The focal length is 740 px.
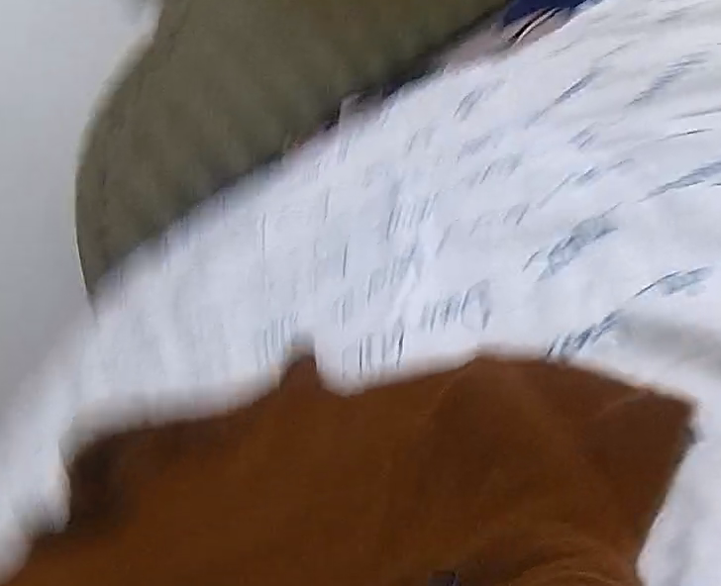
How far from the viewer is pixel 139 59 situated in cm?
121.2

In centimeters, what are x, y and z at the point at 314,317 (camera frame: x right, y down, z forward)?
(-2.6, 1.3, 41.7)

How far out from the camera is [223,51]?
4.065 feet

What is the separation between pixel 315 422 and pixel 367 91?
43.86 inches

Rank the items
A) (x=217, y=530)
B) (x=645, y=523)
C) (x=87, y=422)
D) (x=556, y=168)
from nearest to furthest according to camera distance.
(x=645, y=523) → (x=217, y=530) → (x=556, y=168) → (x=87, y=422)

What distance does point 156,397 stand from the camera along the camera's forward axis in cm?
47.2

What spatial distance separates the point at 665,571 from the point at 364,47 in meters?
1.288

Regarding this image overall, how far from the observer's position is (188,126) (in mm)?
1240

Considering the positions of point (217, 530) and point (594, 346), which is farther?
point (217, 530)

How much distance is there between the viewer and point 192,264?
0.684 metres

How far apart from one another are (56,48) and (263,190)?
743mm

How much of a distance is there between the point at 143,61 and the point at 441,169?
2.975ft

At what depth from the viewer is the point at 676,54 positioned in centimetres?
40.1

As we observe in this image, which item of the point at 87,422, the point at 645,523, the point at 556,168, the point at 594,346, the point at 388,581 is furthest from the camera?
the point at 87,422

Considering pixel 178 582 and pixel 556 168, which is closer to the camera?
pixel 178 582

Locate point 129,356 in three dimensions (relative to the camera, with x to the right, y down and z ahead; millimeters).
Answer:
(-191, 46, 582)

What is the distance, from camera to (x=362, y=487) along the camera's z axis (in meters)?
0.239

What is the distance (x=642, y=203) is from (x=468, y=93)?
0.294 metres

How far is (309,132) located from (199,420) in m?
1.006

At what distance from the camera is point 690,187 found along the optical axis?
10.91 inches

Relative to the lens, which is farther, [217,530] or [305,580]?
[217,530]

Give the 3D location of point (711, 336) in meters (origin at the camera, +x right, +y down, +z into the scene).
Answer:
(0.101, 0.011, 0.197)

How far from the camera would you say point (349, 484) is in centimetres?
25.3
